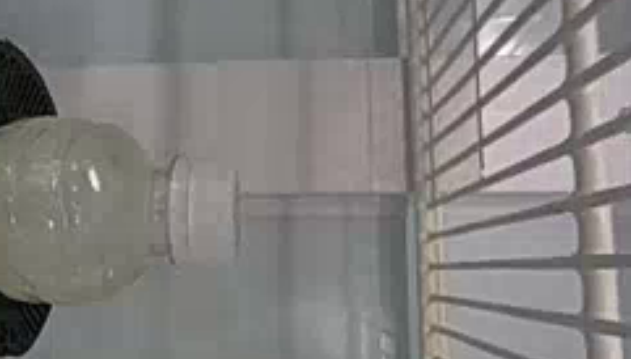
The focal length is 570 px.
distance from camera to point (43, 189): 133 mm
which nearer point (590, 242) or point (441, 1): point (590, 242)
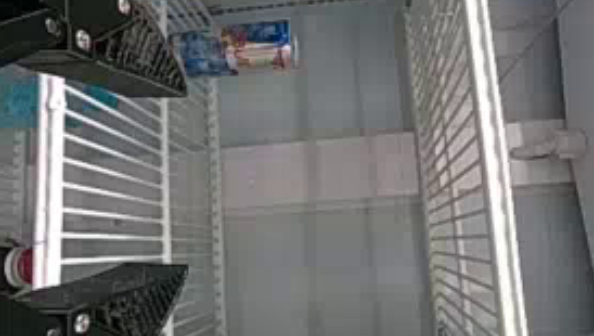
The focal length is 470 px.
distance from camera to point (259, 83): 680 mm
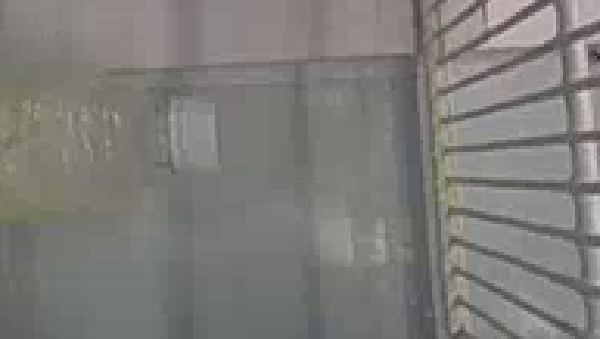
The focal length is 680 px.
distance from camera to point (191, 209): 428 mm
